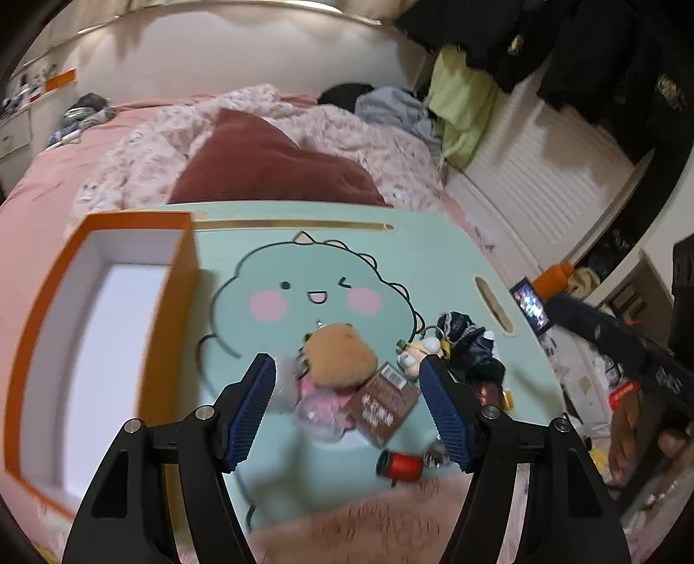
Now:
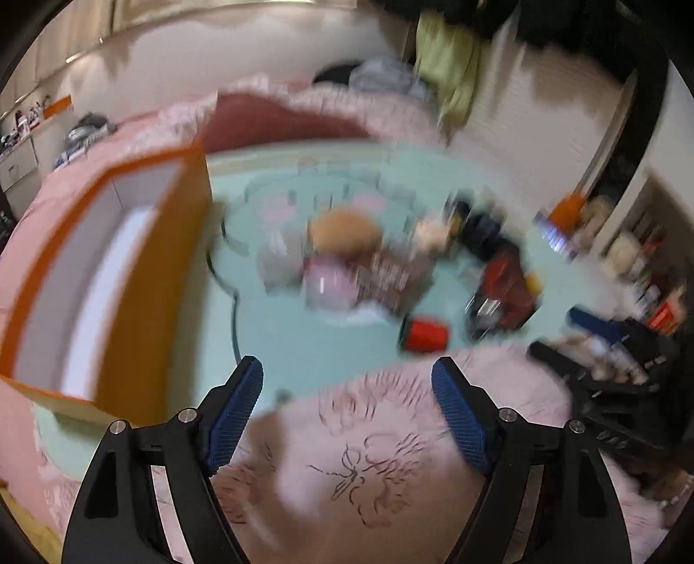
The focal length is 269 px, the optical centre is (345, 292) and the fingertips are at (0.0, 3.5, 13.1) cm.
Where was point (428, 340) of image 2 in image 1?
[404, 470]
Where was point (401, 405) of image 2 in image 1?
[376, 531]
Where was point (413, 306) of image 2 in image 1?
[394, 432]
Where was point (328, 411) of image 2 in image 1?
[318, 534]
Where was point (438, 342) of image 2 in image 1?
[413, 471]
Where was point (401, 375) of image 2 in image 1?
[378, 506]
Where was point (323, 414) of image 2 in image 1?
[314, 536]
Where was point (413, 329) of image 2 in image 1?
[392, 460]
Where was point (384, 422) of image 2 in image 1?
[361, 544]
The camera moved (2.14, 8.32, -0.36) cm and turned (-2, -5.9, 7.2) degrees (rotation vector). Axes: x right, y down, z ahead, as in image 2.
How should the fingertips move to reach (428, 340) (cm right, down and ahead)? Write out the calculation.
Match in image 1: (404, 470)
Lens distortion: too large to triangulate
Estimated depth ≈ 15.2 cm
Right of the camera ≈ 5.0 cm
Down from the camera ≈ 2.8 cm
Offset = (right, down, depth) - fingertips = (5.0, 2.8, 15.2) - (0.0, 3.5, 13.1) = (5.0, -0.7, 2.1) cm
Between the fingers? no
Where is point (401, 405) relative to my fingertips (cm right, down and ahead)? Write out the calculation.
Match in image 1: (376, 531)
Lens distortion: too large to triangulate
Estimated depth ≈ 12.0 cm
Right of the camera ≈ 2.7 cm
Down from the camera ≈ 5.5 cm
Offset = (right, down, depth) - fingertips = (2.7, 5.5, 12.0) - (0.0, 3.5, 13.1) = (2.7, 2.0, -1.1) cm
Between the fingers? maybe
